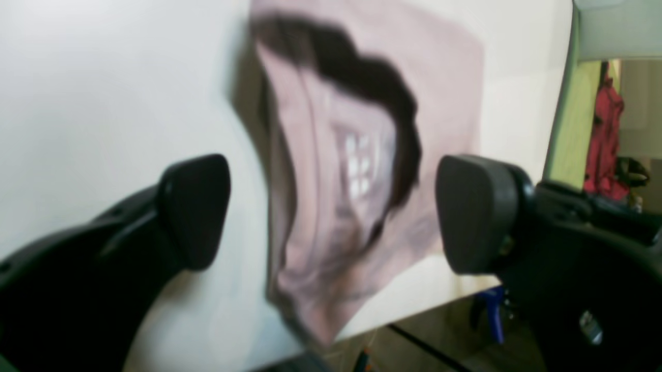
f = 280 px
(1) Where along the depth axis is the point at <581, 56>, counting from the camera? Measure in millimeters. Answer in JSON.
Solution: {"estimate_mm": 500}
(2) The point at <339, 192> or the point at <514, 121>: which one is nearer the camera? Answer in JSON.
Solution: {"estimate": "point at <339, 192>"}
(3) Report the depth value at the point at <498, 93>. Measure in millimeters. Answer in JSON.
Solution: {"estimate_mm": 345}
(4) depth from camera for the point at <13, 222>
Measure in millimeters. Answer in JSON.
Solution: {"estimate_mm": 104}
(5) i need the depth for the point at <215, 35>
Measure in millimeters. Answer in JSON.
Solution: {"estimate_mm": 141}
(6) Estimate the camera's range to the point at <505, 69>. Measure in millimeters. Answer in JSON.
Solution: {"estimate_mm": 350}
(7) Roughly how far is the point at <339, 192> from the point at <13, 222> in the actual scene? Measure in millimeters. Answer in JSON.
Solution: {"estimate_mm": 138}
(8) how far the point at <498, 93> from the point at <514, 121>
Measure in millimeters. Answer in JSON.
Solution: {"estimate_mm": 63}
